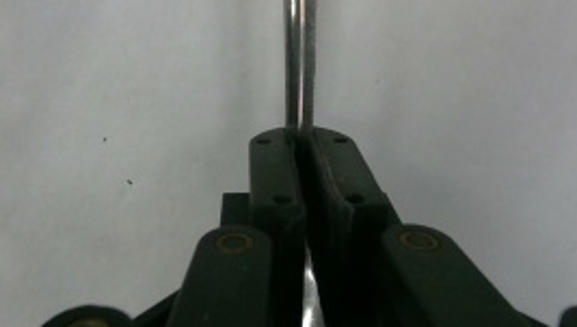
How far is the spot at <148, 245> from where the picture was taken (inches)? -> 5 inches
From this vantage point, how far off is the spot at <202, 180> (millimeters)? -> 120 millimeters
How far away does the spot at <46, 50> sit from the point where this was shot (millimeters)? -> 110 millimeters
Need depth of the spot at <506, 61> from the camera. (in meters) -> 0.12 meters
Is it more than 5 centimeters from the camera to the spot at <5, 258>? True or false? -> True
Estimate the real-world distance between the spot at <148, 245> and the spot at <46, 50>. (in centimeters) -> 6 centimeters
